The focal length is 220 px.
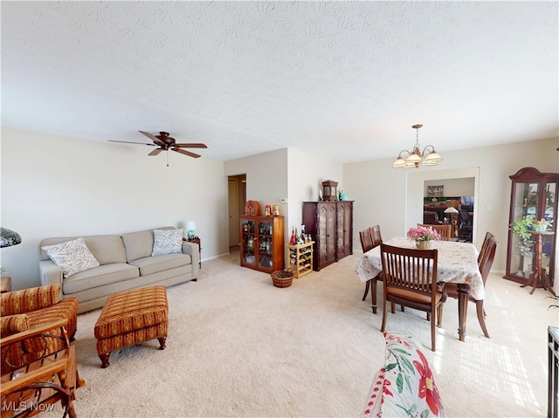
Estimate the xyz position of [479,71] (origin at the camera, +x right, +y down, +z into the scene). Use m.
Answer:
(1.50, -1.04, 1.64)

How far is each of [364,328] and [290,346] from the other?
33.3 inches

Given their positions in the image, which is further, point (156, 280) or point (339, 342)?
point (156, 280)

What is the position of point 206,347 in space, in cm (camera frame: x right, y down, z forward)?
(-68, 130, 204)

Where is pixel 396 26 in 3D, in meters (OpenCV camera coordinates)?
(0.65, -1.02, 1.22)

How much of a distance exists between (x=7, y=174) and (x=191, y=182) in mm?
2522

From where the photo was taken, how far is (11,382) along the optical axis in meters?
1.03

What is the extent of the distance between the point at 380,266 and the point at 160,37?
2776 mm

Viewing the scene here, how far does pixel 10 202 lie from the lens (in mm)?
2900

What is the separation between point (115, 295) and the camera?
2.27 m

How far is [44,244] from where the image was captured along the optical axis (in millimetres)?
2955

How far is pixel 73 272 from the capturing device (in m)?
2.73

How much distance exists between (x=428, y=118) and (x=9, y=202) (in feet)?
17.9

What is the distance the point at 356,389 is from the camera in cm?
158

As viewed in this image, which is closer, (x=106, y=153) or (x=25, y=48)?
(x=25, y=48)

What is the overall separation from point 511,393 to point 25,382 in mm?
2953

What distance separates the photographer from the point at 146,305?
2.04m

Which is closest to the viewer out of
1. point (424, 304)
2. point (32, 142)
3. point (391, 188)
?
point (424, 304)

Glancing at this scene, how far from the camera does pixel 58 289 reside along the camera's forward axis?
2.15 meters

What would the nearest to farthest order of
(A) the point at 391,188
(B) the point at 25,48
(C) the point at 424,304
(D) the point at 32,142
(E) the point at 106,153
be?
1. (B) the point at 25,48
2. (C) the point at 424,304
3. (D) the point at 32,142
4. (E) the point at 106,153
5. (A) the point at 391,188

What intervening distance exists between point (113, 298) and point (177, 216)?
8.20 ft

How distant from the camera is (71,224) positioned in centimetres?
335

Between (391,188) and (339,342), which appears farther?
(391,188)
